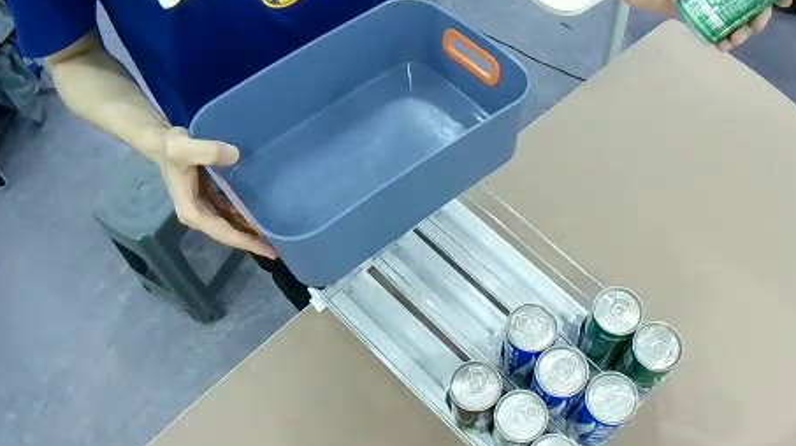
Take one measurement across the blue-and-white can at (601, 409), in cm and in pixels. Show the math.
True span ≈ 4.6 cm
Opposite edges: (585, 393), (619, 426)
Span in the image = √((619 − 585)² + (426 − 393)²) = 47 px
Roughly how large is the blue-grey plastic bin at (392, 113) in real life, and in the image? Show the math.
True span ≈ 29.3 cm
Opposite edges: (244, 212), (488, 40)
Span in the image = √((488 − 244)² + (212 − 40)²) = 299 px
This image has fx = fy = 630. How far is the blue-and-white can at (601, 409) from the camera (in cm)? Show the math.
Distance from the camera = focal length × true span ÷ span in the image = 630 × 4.6 ÷ 47 = 61.7 cm
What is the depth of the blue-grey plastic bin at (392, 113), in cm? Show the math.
Distance from the camera = focal length × true span ÷ span in the image = 630 × 29.3 ÷ 299 = 61.7 cm
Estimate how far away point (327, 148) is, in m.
0.63
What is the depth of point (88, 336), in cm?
175.3
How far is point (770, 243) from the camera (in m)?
0.78
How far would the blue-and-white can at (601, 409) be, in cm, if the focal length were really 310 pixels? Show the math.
Distance from the camera = focal length × true span ÷ span in the image = 310 × 4.6 ÷ 47 = 30.3 cm
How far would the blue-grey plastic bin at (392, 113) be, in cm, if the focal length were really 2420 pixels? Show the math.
Distance from the camera = focal length × true span ÷ span in the image = 2420 × 29.3 ÷ 299 = 237.1 cm
